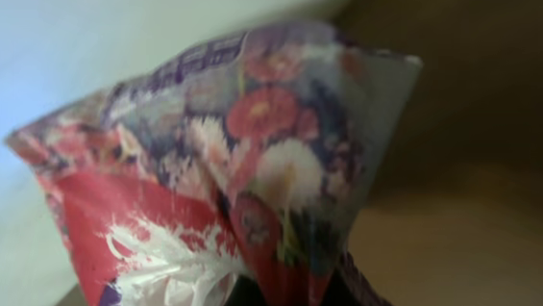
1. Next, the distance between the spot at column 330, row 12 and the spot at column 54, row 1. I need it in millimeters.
Just about 185 millimeters.
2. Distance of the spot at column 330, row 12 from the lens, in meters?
The depth is 0.247 meters.
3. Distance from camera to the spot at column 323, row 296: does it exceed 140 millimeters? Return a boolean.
False
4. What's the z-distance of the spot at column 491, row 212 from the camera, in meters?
Around 0.164 meters.
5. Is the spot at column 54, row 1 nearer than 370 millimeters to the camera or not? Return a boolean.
True
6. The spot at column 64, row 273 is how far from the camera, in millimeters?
It's about 496 millimeters away.
